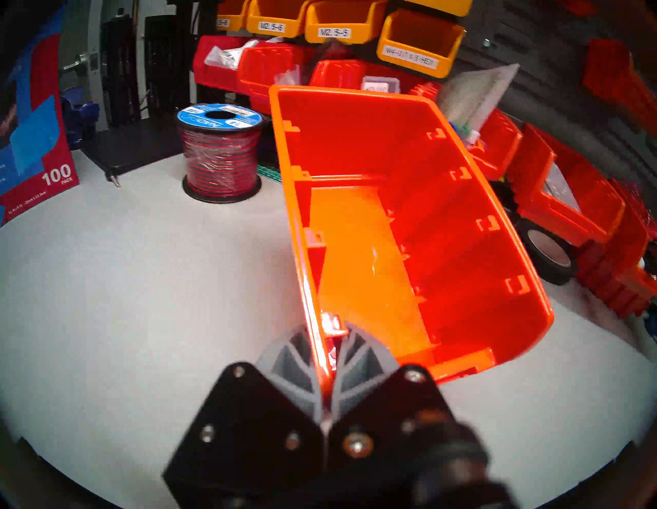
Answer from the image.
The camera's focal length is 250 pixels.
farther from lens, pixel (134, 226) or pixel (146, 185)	pixel (146, 185)
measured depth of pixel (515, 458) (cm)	14.1
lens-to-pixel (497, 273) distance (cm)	12.9
